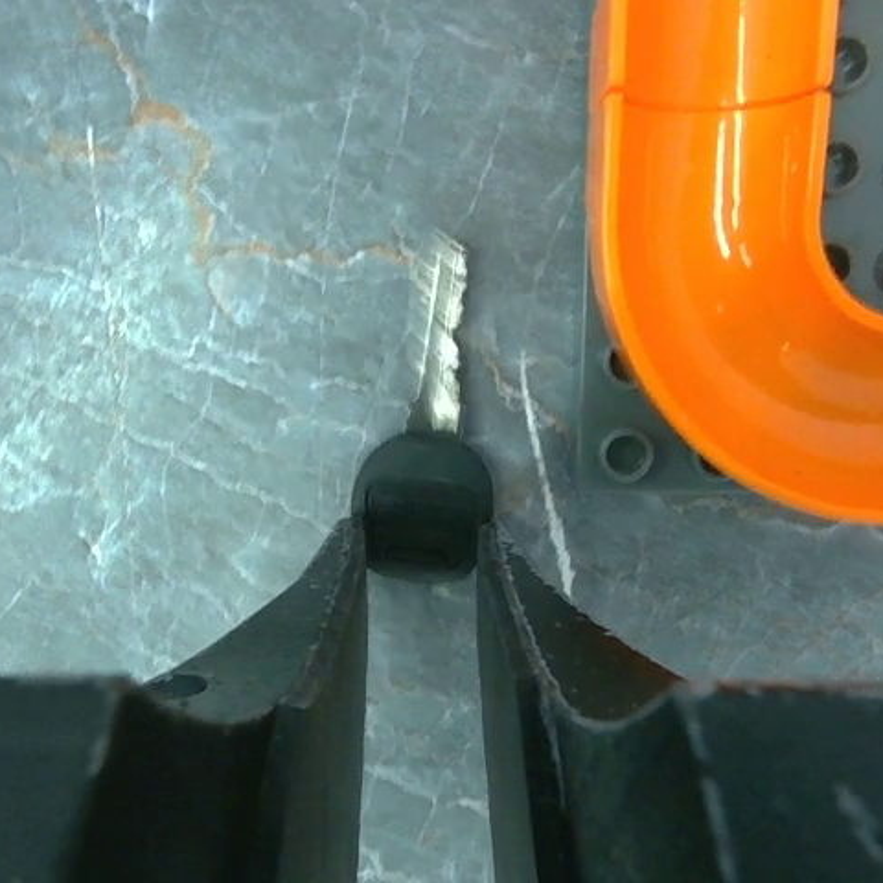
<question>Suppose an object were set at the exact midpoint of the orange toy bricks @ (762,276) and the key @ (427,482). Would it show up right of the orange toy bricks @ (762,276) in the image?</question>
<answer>no</answer>
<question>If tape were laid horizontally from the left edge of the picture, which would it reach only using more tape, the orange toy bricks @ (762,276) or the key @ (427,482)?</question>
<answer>the orange toy bricks</answer>
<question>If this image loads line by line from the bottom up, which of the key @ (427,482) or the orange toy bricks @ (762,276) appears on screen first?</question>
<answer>the key</answer>
